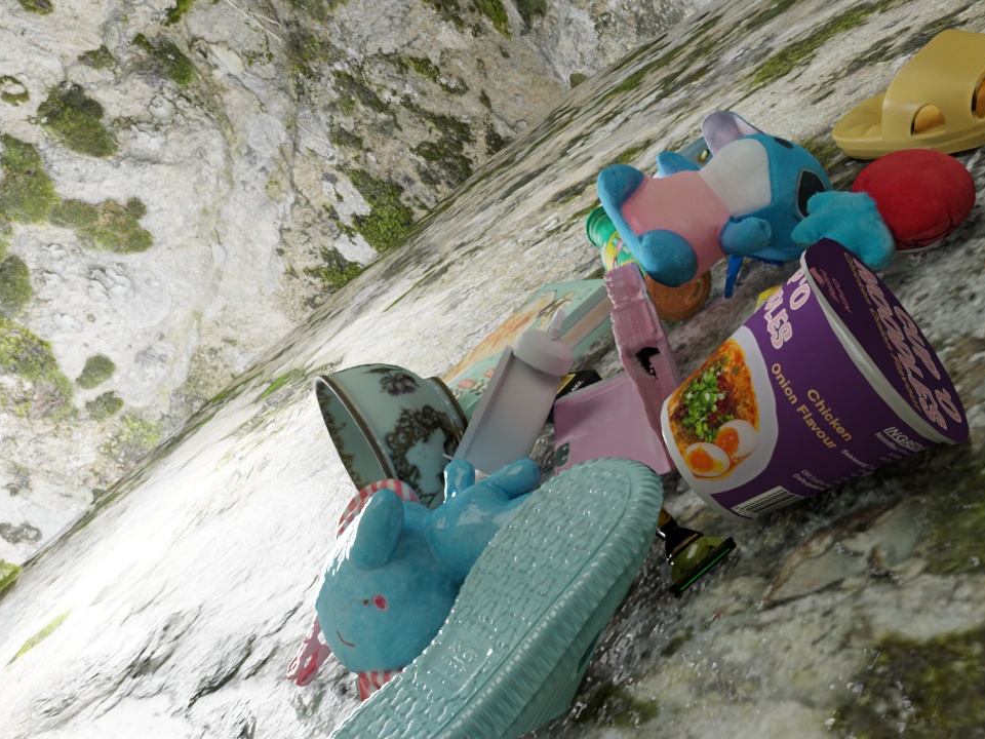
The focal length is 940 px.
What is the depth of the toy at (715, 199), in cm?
76.3
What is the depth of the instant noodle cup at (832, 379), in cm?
49.1
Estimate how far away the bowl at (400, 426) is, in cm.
82.2
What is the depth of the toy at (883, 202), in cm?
66.1
